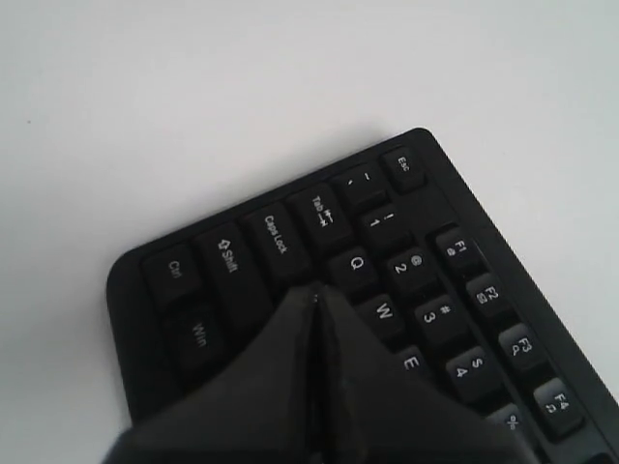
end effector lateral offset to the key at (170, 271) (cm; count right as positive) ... -5.0
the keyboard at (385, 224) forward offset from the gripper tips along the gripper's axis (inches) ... 2.5
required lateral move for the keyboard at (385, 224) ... right
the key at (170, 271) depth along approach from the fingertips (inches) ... 2.0
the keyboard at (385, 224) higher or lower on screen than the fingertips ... higher
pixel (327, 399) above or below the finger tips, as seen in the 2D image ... below
